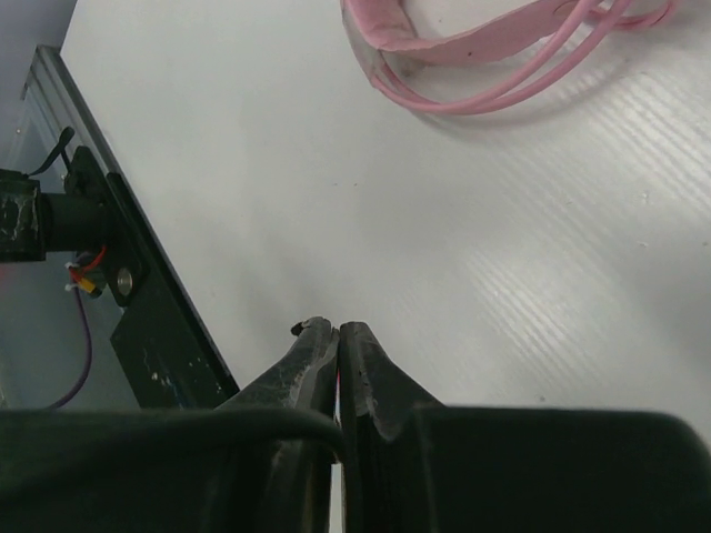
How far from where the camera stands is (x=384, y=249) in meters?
0.317

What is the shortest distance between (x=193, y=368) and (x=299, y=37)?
0.997 ft

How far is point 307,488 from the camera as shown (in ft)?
0.181

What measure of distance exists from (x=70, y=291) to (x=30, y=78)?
12.17 inches

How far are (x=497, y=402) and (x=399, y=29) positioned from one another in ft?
0.730

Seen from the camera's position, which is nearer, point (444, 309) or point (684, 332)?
point (684, 332)

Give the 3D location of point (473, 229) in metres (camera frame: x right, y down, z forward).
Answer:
(0.069, -0.022, 0.279)

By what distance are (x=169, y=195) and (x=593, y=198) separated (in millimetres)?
377

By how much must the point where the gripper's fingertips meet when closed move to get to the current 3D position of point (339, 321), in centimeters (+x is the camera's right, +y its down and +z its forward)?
(-0.6, 2.2, 19.4)

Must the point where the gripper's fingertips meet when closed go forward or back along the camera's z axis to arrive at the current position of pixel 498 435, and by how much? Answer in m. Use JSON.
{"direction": "back", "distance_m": 0.117}

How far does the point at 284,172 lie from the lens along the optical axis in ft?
1.205

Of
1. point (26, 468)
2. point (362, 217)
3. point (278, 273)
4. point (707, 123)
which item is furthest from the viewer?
point (278, 273)

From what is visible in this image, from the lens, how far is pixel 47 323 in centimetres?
66.0

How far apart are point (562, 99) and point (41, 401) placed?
30.54 inches

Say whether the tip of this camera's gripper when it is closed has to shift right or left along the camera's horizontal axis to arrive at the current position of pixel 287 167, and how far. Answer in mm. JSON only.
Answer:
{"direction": "left", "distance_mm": 47}

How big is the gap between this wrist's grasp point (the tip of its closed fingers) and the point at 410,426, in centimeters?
11.7

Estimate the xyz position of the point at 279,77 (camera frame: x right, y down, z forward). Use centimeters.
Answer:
(-5.8, -14.5, 36.5)

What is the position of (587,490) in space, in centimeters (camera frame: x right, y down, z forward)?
(1.5, 1.4, 3.1)

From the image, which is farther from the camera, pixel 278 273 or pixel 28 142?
pixel 28 142

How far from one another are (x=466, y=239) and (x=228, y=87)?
0.819 ft

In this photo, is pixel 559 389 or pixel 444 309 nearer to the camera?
pixel 559 389

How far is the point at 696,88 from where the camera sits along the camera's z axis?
212 mm

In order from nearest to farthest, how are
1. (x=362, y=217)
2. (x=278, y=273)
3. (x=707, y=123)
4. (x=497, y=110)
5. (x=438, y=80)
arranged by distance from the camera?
(x=707, y=123) → (x=497, y=110) → (x=438, y=80) → (x=362, y=217) → (x=278, y=273)

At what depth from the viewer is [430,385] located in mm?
302

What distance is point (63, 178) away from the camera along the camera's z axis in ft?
1.899

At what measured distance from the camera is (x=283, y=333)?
377 millimetres

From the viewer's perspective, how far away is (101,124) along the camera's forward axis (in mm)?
538
